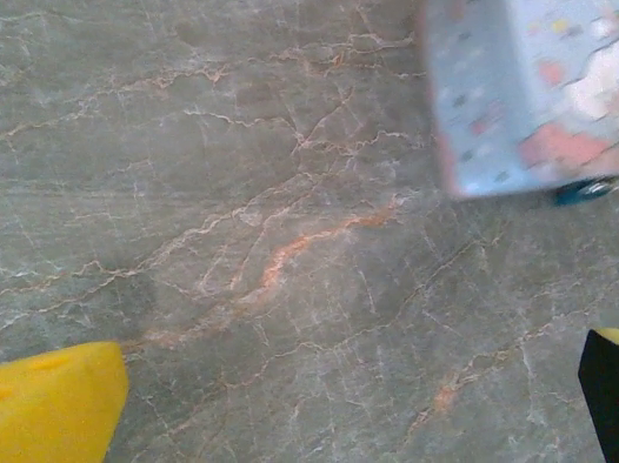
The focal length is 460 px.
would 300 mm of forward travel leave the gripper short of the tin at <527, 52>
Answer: no
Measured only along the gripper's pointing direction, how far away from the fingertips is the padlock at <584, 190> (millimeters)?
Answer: 200
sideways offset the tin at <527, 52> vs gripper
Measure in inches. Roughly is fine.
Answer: right by 3
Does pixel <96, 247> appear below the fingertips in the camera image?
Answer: no
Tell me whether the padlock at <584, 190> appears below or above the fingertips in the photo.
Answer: above
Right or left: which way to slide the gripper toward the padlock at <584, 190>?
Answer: right
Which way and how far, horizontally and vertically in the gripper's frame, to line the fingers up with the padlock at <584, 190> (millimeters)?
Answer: right by 151, down by 63
